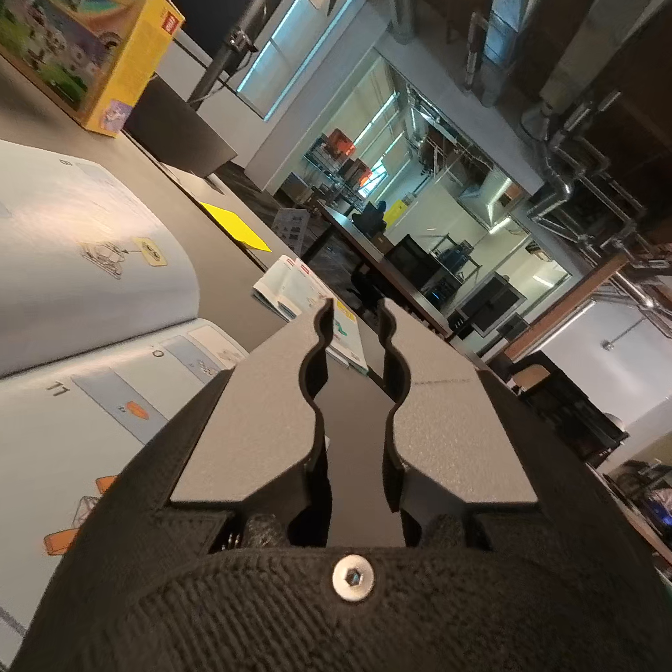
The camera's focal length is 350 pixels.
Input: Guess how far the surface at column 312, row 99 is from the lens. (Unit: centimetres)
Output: 478.4 centimetres
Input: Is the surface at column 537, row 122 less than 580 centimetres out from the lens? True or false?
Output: true
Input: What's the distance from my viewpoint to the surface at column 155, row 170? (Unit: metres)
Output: 0.415 metres
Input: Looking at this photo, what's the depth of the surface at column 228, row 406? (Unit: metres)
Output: 0.086 metres
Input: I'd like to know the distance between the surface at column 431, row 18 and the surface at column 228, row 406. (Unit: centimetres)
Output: 592.0 centimetres
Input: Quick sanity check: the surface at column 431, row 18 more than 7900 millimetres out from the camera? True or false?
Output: false
